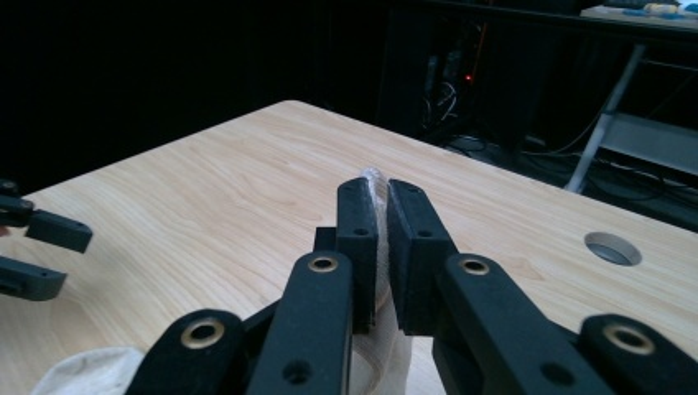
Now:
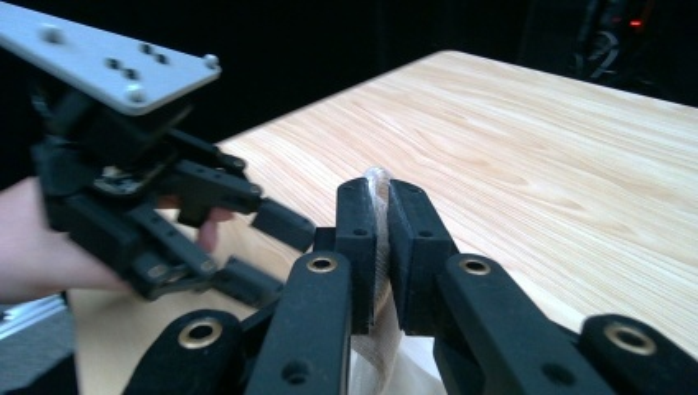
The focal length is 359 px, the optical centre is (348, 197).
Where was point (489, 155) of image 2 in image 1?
[299, 196]
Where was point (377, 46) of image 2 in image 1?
[249, 87]
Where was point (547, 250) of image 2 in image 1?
hidden
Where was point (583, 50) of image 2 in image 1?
[431, 97]
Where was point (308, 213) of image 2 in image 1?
[118, 259]
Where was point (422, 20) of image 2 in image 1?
[292, 65]
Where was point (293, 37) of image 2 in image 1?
[156, 75]
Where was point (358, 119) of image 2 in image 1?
[191, 164]
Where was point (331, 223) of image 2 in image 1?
[139, 267]
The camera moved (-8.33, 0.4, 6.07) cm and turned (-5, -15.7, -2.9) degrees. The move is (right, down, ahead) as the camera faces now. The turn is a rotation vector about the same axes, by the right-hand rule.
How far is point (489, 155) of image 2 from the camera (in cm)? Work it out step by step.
Match in image 1: (299, 196)
Lens distortion: small
Corrected for the turn = (299, 196) rotated by (5, 15.7, 2.9) degrees = (399, 164)
Disparity in x = 399 - 489 = -90 px
Pixels from centre = 399 - 348 = 51 px
Depth = (focal length × move right - pixels from centre × move ahead) / disparity = (359 × (-8.33) - 51 × 6.07) / (-90) = (-2990.47 - 309.57) / (-90) = -3300.04 / (-90) = 36.7 cm
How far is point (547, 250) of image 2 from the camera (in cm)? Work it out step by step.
Match in image 1: hidden, so can't triangulate
Depth ≈ 26.1 cm
